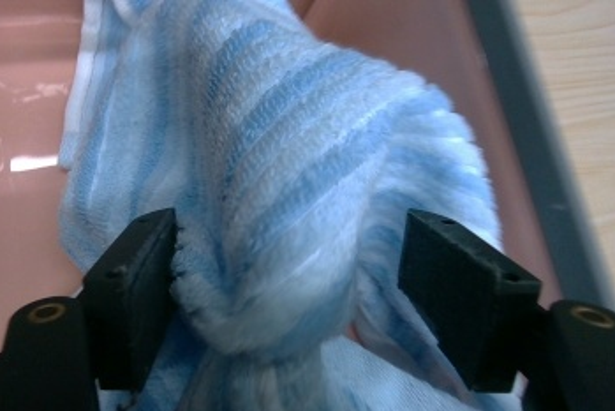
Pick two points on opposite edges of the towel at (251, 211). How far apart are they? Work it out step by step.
Real size ≈ 12.9 cm
Edge pixels: (60, 211), (496, 211)
Size in pixels = 496 − 60 = 436 px
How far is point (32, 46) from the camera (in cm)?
15.8
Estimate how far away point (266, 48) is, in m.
0.086
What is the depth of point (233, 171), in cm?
8.1
